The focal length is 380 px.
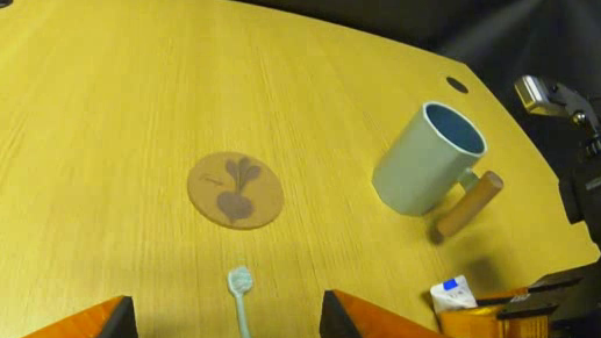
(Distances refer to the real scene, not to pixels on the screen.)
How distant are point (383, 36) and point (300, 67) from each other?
368mm

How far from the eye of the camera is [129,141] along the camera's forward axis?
0.290m

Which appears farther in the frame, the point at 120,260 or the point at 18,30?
the point at 18,30

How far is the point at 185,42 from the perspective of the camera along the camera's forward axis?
1.481 feet

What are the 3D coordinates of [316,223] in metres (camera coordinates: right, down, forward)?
(0.014, 0.051, 0.305)

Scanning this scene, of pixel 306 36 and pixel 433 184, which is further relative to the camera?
pixel 306 36

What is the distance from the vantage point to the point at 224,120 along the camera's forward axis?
1.186ft

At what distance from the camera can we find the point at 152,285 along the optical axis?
0.692 feet

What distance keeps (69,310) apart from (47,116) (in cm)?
20.0

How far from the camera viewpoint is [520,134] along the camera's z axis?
2.242 ft

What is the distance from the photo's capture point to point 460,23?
0.774 m

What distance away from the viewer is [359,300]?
14.3 centimetres

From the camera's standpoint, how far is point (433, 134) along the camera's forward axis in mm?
297

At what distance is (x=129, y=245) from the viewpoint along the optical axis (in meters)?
0.223

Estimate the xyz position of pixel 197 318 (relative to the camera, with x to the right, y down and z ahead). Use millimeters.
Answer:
(-60, 107, 207)

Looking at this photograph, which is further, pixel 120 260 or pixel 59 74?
pixel 59 74

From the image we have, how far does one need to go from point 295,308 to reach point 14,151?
0.834 feet

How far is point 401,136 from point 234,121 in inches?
6.49

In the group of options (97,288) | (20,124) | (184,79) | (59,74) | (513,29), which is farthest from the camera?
(513,29)

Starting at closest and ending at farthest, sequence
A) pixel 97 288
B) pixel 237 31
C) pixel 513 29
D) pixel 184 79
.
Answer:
1. pixel 97 288
2. pixel 184 79
3. pixel 237 31
4. pixel 513 29

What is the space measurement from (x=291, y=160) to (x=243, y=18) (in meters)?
0.369

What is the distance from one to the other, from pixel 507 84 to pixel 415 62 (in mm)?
447

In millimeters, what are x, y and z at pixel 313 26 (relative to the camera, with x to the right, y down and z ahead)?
(32, -301, 651)
